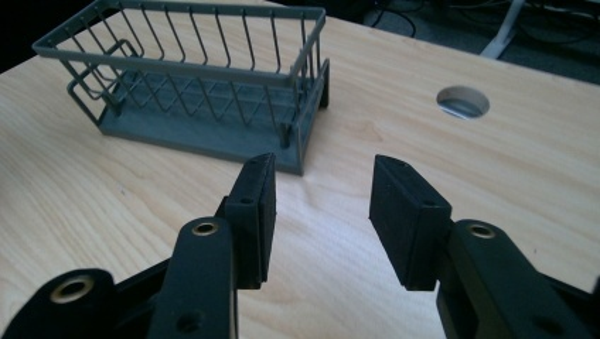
Of the two, the surface at (545, 28) and the surface at (549, 219), the farther is the surface at (545, 28).
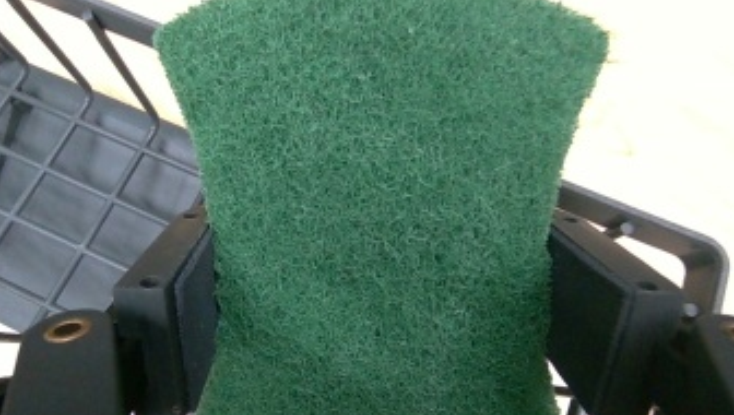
Of the two, the rack seen at (38, 178) and the surface at (385, 326), the farther is the rack seen at (38, 178).
